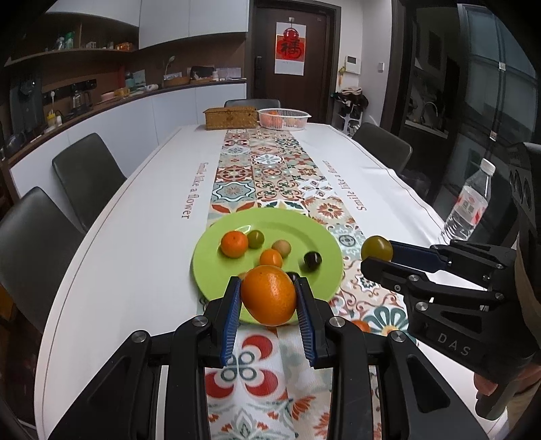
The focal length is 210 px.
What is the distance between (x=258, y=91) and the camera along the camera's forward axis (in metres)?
1.94

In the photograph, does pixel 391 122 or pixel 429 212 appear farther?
pixel 391 122

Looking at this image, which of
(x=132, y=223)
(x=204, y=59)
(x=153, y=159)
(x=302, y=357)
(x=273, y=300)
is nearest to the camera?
(x=273, y=300)

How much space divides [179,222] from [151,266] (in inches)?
4.35

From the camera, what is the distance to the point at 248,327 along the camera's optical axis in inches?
9.20

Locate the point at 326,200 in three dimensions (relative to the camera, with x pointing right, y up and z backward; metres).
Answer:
(0.129, 0.066, -0.450)

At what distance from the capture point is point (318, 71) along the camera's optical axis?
1.82 metres

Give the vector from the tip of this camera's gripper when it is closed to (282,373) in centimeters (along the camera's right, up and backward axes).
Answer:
(1.6, -12.3, -5.9)

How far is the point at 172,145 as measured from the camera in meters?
0.75

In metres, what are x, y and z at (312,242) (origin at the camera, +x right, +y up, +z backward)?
(0.072, -0.021, -0.330)

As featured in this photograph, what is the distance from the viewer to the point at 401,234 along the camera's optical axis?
374mm

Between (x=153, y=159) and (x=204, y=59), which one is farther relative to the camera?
(x=204, y=59)

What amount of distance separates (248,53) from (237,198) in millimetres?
1986

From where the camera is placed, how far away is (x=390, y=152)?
2.159 feet

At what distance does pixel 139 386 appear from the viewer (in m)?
0.04

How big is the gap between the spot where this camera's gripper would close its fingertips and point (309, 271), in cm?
17.4

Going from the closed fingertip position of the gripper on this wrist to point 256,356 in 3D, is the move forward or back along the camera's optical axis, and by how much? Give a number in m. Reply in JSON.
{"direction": "forward", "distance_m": 0.075}

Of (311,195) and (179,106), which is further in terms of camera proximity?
(179,106)

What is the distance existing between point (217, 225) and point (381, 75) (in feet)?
6.97

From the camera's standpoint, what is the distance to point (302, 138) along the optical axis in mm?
817

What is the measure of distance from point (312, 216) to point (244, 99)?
1093mm

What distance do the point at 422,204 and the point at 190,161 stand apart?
70.8 centimetres

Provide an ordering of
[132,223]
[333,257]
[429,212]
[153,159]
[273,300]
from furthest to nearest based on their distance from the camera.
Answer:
[153,159]
[429,212]
[132,223]
[333,257]
[273,300]

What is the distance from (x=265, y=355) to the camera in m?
0.21

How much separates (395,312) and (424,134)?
2346mm

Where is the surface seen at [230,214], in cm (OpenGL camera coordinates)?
(-7.4, 3.1, -40.1)

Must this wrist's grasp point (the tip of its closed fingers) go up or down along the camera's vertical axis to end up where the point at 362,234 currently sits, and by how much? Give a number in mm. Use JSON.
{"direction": "up", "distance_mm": 27}
